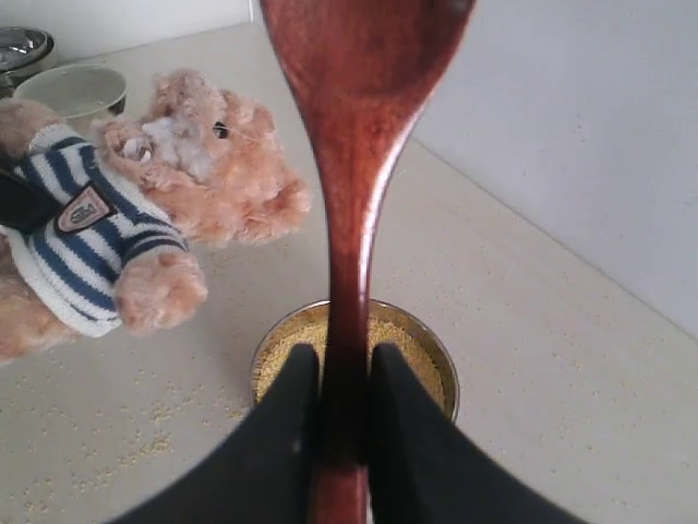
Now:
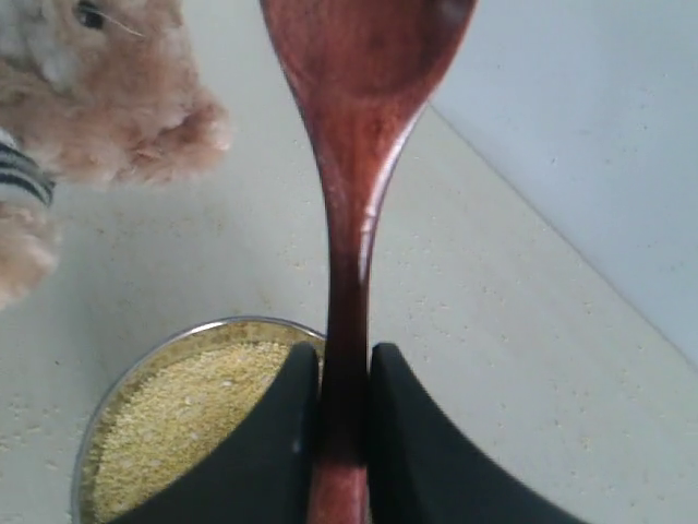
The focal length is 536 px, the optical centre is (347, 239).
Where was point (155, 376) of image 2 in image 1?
[279, 343]
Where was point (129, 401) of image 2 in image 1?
[266, 360]
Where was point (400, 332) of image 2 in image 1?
[433, 310]
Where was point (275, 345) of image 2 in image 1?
hidden
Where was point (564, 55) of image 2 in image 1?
[520, 99]
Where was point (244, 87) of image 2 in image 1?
hidden
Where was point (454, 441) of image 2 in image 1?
on the gripper
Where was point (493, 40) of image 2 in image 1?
[467, 94]
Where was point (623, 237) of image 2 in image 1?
[583, 222]
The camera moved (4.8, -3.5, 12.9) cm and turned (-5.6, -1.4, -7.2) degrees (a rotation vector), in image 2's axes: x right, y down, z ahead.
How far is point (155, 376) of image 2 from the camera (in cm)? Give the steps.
In image 1: (279, 343)
Lens distortion: small
Without the rotation = (279, 343) rotated by (5.6, 1.4, 7.2) degrees = (284, 281)
Disparity in x = 284 - 155 = 129 px
Pixels from centre = 284 - 347 = -63 px
Depth = (focal length · move right - pixels from centre · move ahead) / disparity = (536 · 4.8 - (-63) · 12.9) / 129 = (2572.8 - (-812.7)) / 129 = 3385.5 / 129 = 26.2 cm
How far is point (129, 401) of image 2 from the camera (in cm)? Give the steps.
In image 1: (266, 360)
Lens distortion: small
Without the rotation = (266, 360) rotated by (5.6, 1.4, 7.2) degrees = (270, 296)
Disparity in x = 270 - 129 = 141 px
Pixels from centre = 270 - 347 = -77 px
Depth = (focal length · move right - pixels from centre · move ahead) / disparity = (536 · 4.8 - (-77) · 12.9) / 141 = (2572.8 - (-993.3)) / 141 = 3566.1 / 141 = 25.3 cm
